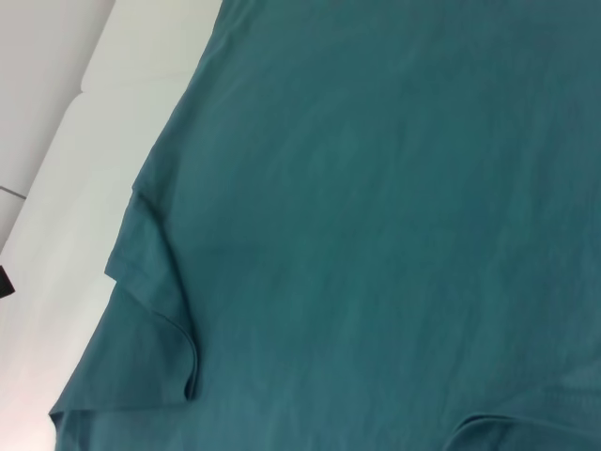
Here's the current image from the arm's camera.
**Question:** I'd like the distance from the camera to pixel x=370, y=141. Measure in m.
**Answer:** 0.386 metres

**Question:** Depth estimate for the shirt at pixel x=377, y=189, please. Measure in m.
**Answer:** 0.366 metres

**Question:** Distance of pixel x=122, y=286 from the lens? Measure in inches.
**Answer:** 18.6 inches

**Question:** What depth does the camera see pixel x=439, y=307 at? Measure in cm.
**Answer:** 30.6 centimetres

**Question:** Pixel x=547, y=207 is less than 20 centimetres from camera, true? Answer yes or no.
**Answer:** No

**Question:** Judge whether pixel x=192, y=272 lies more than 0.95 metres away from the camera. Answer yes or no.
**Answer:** No

